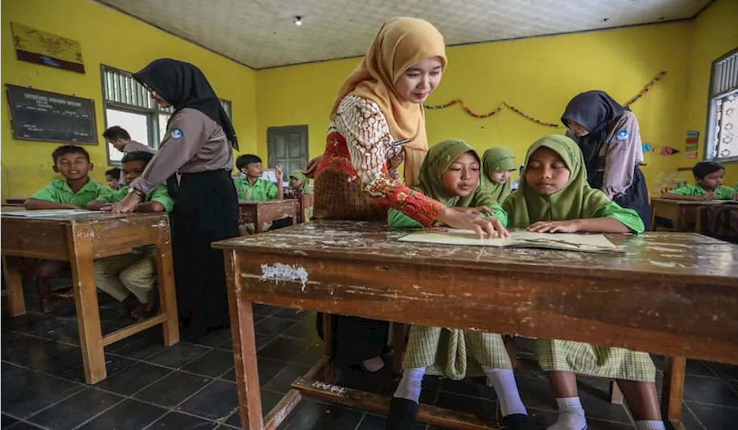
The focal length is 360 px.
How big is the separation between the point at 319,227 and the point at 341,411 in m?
0.73

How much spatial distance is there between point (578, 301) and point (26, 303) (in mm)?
3460

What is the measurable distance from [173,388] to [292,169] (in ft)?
19.1

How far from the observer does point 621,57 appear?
512 centimetres

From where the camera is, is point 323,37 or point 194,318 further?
point 323,37

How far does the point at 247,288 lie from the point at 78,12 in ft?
16.7

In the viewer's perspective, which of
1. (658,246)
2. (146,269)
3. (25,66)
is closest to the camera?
(658,246)

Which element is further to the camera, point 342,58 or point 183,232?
point 342,58

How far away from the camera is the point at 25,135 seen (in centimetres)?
373

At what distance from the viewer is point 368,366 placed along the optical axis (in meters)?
1.64

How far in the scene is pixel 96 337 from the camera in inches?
63.7

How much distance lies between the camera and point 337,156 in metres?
1.29

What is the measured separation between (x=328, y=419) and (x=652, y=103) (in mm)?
6023

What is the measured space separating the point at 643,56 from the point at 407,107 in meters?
5.56

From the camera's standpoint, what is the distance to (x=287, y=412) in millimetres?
1281

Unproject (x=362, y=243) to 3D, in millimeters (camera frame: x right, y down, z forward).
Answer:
(-15, 69, 893)

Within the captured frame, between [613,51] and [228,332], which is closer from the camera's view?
[228,332]

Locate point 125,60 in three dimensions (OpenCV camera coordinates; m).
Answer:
(-3.17, -2.01, 4.75)

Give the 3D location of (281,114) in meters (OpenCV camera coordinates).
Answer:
(-1.70, -1.94, 7.05)

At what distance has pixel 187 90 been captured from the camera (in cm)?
191

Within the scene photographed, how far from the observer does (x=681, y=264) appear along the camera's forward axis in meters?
0.66

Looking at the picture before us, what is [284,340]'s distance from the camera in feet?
6.65

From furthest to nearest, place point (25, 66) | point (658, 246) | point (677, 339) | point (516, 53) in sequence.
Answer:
point (516, 53)
point (25, 66)
point (658, 246)
point (677, 339)
